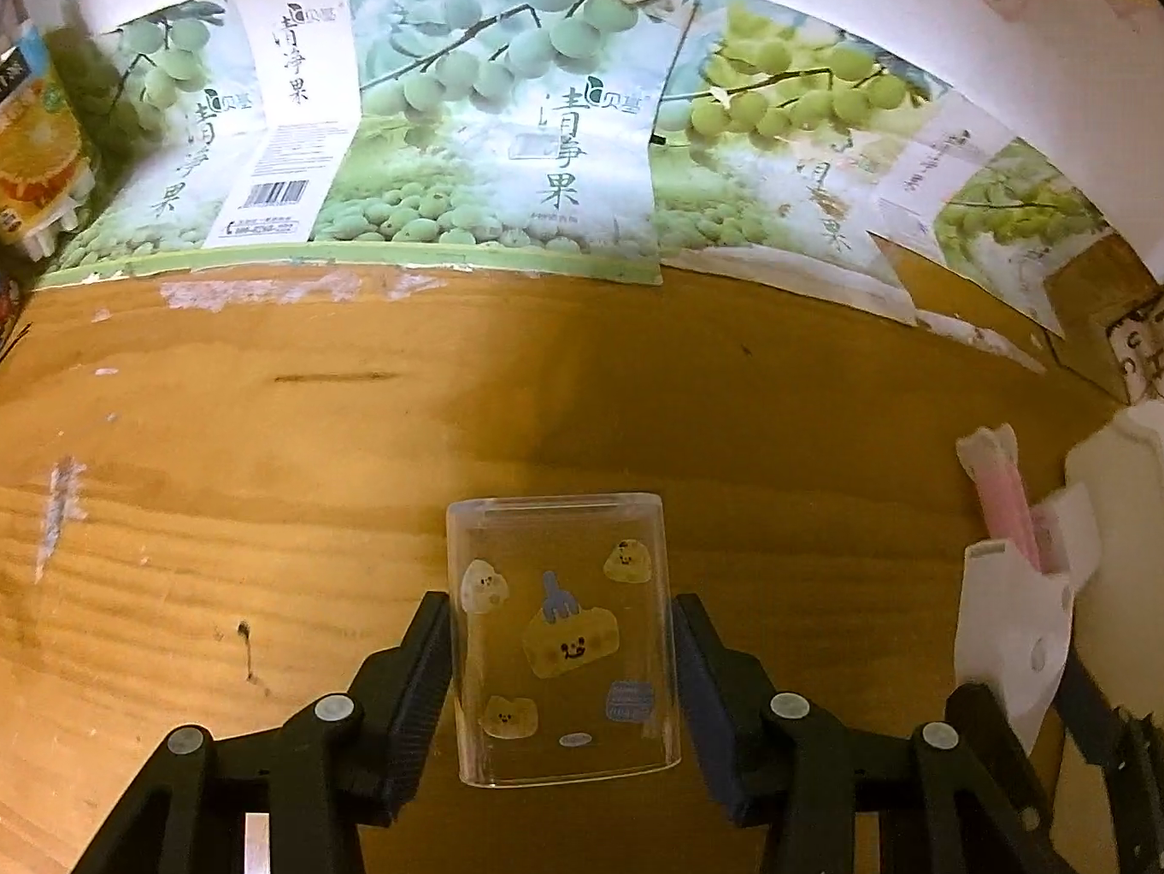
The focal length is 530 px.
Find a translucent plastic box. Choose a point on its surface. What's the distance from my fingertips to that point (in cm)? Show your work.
Where the fingertips would meet: pixel (557, 609), depth ≈ 13.1 cm
Translucent plastic box: pixel (563, 654), depth ≈ 9.7 cm
Forward = object depth - fingertip depth = 9.7 - 13.1 = -3.4 cm
Right of the fingertips ≈ 0.1 cm
Down from the fingertips ≈ 0.0 cm
Total distance = √(forward² + right² + down²) = √((-3.4)² + 0.1² + 0.0²) = 3.4 cm
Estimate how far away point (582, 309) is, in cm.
20.0
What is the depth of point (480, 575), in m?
0.10
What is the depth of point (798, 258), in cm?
22.7
